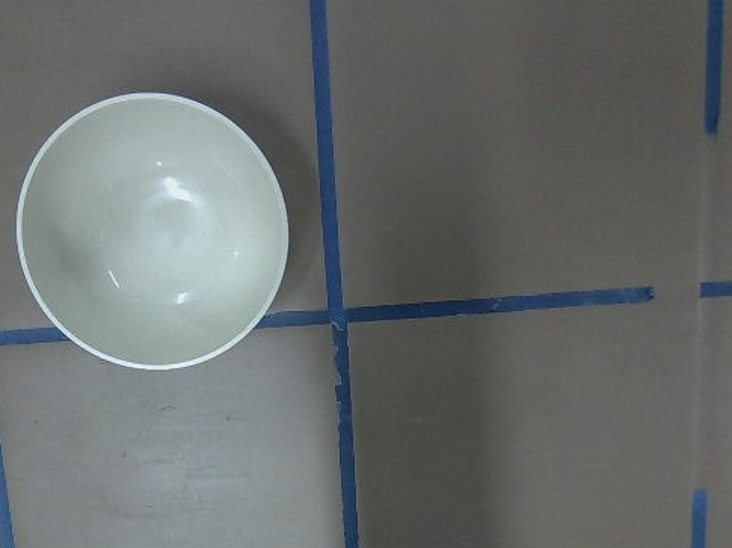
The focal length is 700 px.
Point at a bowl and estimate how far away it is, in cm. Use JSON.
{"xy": [153, 227], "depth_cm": 45.5}
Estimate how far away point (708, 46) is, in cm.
43.0
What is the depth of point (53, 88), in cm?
44.3
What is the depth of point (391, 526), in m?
0.483
